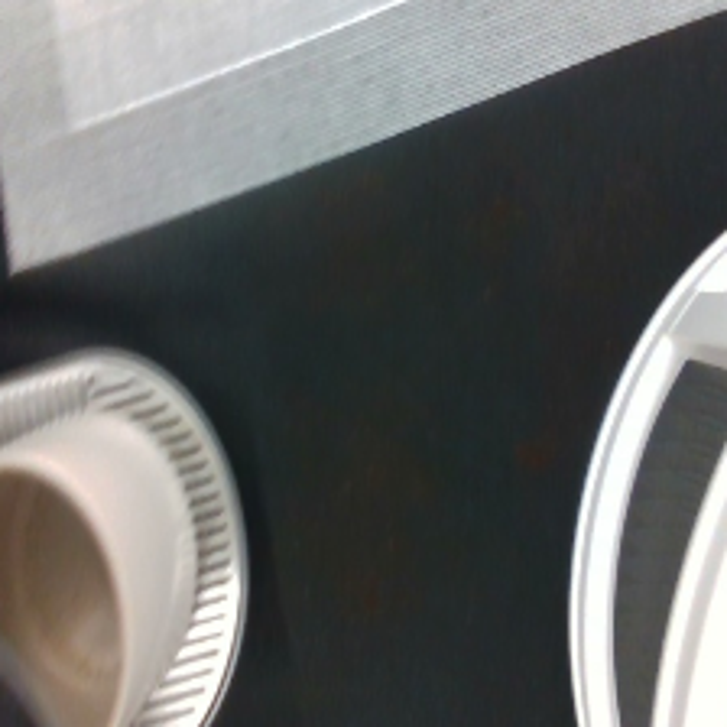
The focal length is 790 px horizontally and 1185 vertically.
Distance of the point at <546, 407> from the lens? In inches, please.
It's 16.4 in away.
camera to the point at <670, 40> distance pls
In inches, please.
The camera is 16.0 in from the point at <670, 40>.
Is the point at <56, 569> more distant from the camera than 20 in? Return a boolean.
false
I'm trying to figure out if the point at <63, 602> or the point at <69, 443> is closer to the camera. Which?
The point at <69, 443> sits closer.
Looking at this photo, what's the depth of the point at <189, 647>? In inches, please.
15.9 in from the camera.
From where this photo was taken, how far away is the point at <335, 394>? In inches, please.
I'd estimate 16.6 in.
